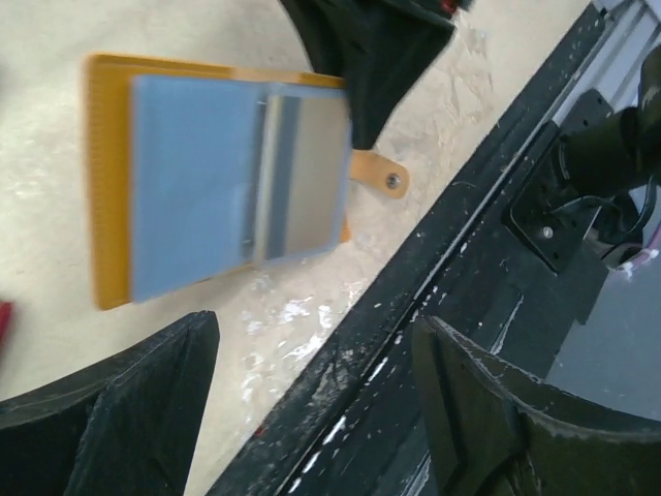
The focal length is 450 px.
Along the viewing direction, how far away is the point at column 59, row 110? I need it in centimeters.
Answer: Roughly 24.0 centimeters
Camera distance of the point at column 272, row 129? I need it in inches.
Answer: Roughly 8.2 inches
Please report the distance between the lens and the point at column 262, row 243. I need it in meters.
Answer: Roughly 0.234 meters
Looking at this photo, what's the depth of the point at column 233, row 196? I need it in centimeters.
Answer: Roughly 21.0 centimeters
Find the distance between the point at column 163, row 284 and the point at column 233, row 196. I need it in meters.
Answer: Roughly 0.051 meters
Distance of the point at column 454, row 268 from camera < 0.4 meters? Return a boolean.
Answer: True
